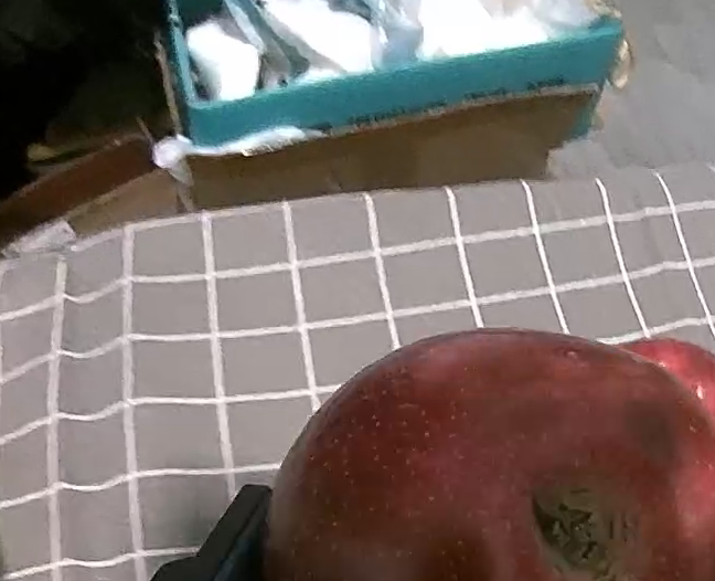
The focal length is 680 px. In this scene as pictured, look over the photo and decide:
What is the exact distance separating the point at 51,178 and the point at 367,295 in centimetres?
55.4

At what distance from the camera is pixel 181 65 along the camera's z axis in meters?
0.464

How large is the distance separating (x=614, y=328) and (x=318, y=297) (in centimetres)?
14.5

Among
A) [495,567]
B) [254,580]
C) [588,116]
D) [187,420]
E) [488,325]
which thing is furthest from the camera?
[588,116]

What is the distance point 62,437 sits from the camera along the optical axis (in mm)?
267

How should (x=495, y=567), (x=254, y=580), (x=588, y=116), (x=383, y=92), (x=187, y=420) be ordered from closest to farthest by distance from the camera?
(x=495, y=567) → (x=254, y=580) → (x=187, y=420) → (x=383, y=92) → (x=588, y=116)

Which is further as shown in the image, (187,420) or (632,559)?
(187,420)

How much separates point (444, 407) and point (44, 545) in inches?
8.99

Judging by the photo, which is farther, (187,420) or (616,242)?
(616,242)

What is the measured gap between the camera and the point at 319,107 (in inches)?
18.40

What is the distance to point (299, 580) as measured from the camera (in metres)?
0.082

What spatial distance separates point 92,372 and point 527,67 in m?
0.385

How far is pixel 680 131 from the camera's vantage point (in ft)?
3.173

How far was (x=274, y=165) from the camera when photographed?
0.494m

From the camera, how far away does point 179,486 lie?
10.16 inches

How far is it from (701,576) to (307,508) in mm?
50

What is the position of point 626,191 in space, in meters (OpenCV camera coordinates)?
(0.143, -0.054, 0.340)

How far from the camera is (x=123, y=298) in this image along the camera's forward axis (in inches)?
12.11

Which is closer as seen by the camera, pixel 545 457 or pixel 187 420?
pixel 545 457

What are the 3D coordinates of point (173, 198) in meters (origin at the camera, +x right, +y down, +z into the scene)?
(-0.196, -0.096, 0.692)

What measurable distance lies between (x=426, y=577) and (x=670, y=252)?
308mm

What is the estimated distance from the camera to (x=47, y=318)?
0.305m

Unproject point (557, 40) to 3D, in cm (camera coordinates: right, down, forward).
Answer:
(14.8, -19.6, 48.2)
